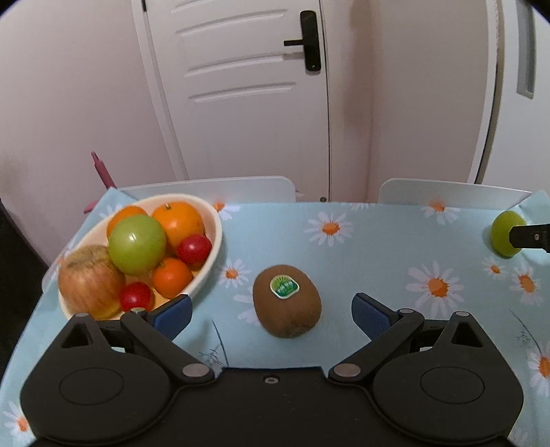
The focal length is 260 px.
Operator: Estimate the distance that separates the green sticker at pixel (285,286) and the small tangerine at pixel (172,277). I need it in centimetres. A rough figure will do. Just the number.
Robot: 10
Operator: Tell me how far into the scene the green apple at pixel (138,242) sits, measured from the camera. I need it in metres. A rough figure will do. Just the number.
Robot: 0.19
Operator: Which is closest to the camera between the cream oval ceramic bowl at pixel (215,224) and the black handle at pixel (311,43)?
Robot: cream oval ceramic bowl
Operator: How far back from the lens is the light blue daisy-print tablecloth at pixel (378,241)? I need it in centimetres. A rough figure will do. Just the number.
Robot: 26
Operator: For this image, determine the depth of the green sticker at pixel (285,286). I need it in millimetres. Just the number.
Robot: 186
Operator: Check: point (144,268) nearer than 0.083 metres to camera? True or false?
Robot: False
